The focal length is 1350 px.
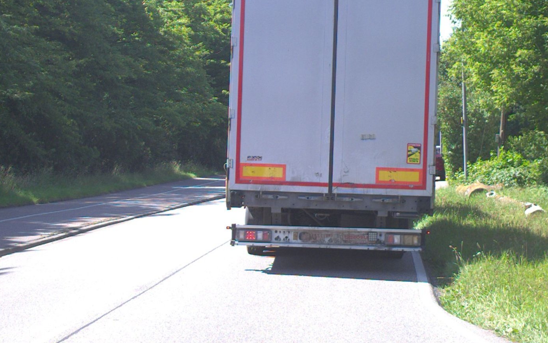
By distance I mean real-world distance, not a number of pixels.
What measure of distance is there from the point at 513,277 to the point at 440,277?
3.20m

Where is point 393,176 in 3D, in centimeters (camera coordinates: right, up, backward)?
(141, -5, -1599)

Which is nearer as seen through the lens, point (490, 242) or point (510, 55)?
point (490, 242)

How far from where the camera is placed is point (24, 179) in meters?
41.9

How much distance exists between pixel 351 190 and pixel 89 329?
5.41m

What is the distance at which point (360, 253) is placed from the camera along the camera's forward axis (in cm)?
1628

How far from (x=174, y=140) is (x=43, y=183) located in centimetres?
3444

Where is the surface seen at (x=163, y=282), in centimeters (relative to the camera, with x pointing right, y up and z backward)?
(-126, -125, -1533)

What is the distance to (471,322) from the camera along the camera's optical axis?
41.2 ft

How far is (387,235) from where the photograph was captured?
1631 cm

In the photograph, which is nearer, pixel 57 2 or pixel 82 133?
pixel 57 2

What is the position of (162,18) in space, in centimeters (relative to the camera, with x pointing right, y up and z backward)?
(-535, 726, -6448)

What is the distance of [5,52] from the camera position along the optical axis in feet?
135

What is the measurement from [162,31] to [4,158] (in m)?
17.9

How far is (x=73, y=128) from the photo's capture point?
170ft

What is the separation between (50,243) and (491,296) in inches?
462

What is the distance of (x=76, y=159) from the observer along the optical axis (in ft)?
186

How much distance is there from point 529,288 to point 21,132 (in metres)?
38.5

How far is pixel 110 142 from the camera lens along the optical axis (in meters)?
66.2

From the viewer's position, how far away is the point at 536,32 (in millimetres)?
34437

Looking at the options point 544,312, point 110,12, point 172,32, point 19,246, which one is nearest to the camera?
point 544,312

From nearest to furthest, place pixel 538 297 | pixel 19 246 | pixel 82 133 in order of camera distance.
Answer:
pixel 538 297 < pixel 19 246 < pixel 82 133

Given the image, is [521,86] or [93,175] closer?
[521,86]
